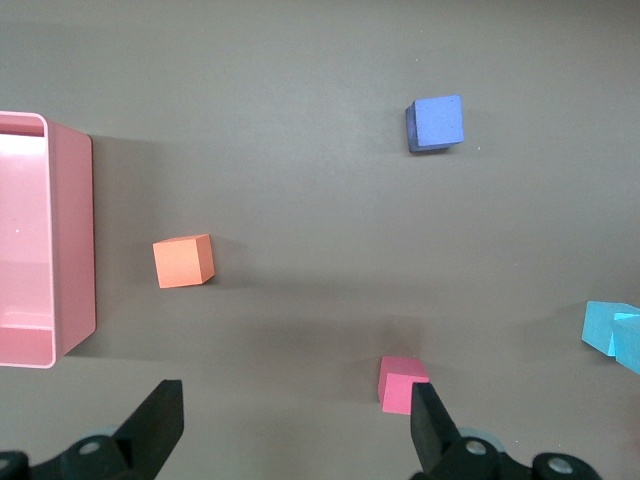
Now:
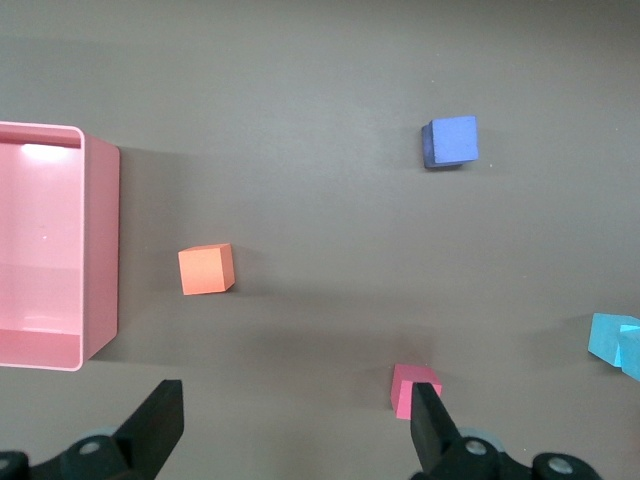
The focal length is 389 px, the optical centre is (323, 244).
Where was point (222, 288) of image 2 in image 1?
[199, 280]
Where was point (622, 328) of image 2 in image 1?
[616, 316]
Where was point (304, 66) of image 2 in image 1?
[281, 46]
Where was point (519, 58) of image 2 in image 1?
[508, 33]
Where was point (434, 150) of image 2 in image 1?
[417, 132]
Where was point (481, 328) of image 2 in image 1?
[470, 318]
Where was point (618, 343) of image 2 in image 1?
[612, 332]
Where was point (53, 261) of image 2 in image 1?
[27, 255]
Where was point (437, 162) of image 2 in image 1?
[421, 145]
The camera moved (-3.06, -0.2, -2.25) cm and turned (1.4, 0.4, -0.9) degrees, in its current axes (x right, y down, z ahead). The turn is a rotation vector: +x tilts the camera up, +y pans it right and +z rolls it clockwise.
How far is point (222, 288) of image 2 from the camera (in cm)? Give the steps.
Same point in image 1: (199, 280)
Lens distortion: small
Without the rotation = (199, 280) rotated by (-1.4, -0.4, 0.9) degrees = (195, 288)
Disparity in x = 195 - 222 = -27 px
Pixels from centre = 195 - 323 = -128 px
Depth = (focal length × move right - pixels from centre × move ahead) / disparity = (389 × (-3.06) - (-128) × (-2.25)) / (-27) = (-1190.34 - 288) / (-27) = -1478.34 / (-27) = 54.8 cm
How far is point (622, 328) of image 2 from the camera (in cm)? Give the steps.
Same point in image 1: (616, 316)
Lens distortion: small
Without the rotation = (616, 316) rotated by (-1.4, -0.4, 0.9) degrees = (612, 330)
Disparity in x = 612 - 622 = -10 px
Pixels from centre = 612 - 323 = 289 px
Depth = (focal length × move right - pixels from centre × move ahead) / disparity = (389 × (-3.06) - 289 × (-2.25)) / (-10) = (-1190.34 - (-650.25)) / (-10) = -540.09 / (-10) = 54.0 cm
